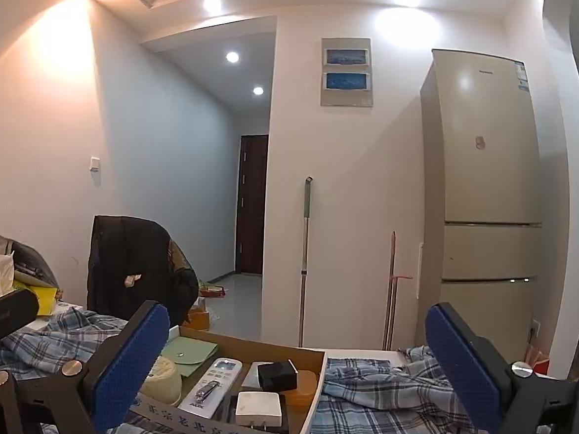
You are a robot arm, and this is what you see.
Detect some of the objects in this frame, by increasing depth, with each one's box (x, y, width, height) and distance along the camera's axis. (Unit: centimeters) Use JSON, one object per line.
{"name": "white power adapter", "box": [235, 392, 47, 36], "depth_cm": 26.0}
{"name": "cream tape roll", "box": [140, 357, 42, 48], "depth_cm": 26.5}
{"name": "white remote control", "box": [178, 358, 65, 61], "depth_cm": 28.5}
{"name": "orange plastic container", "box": [282, 370, 36, 37], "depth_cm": 31.0}
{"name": "green pouch", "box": [161, 336, 57, 41], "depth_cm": 37.2}
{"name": "beige refrigerator", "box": [415, 49, 126, 312], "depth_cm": 112.8}
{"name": "black jacket", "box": [87, 215, 111, 111], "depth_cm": 142.9}

